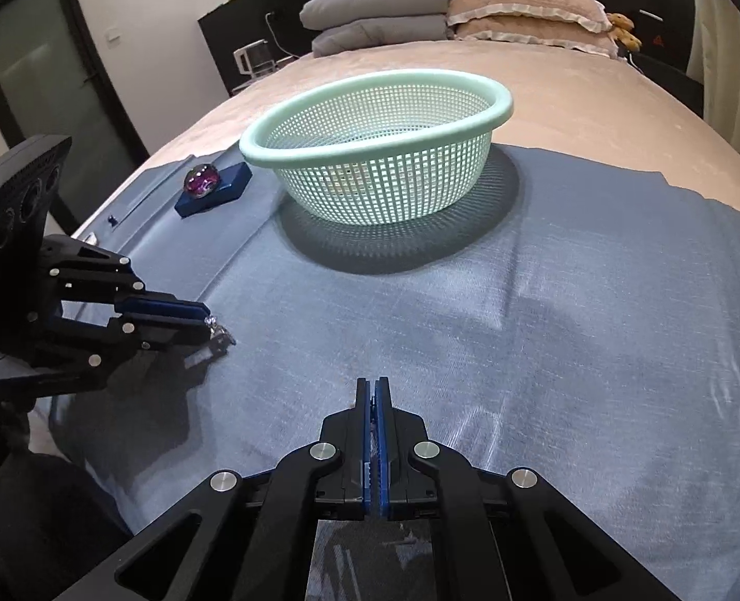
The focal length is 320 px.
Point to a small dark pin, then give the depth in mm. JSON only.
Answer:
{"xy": [111, 219], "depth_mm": 390}

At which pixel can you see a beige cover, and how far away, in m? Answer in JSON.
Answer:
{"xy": [598, 100], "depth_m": 0.336}

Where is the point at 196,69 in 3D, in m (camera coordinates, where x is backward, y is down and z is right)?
(-1.504, -1.598, -1.173)

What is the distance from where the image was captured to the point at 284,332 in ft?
0.597

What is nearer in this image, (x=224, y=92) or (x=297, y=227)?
(x=297, y=227)

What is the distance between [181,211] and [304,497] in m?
0.356

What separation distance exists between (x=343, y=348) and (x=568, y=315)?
0.124 metres

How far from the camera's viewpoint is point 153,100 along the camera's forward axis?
4.319 feet

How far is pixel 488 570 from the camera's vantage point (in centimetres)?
3.9

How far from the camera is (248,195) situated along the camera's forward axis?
30.0cm

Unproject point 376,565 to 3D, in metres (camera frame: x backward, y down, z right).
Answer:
(-0.097, 0.108, 0.003)

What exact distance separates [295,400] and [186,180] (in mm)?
277

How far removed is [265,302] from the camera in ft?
0.661

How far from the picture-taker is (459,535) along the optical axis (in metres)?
0.048

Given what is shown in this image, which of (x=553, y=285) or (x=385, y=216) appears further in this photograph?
(x=385, y=216)

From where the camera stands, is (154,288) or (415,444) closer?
(415,444)

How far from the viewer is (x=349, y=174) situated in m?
0.165

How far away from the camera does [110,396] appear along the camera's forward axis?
18.0 centimetres

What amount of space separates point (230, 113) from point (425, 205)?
748 millimetres
